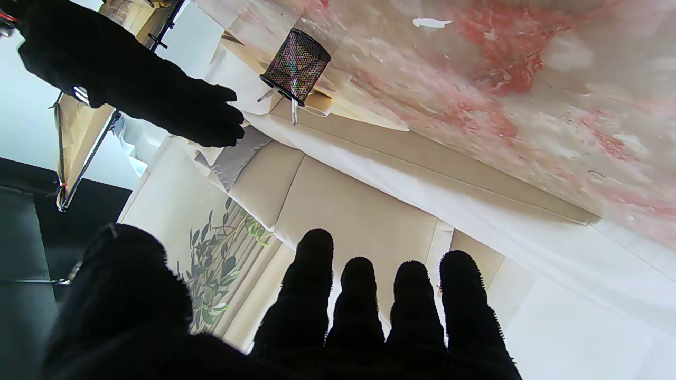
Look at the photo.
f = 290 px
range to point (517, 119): 31.8 cm
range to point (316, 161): 73.0 cm
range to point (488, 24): 21.2 cm
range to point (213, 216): 77.4 cm
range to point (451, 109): 40.1 cm
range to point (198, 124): 29.2 cm
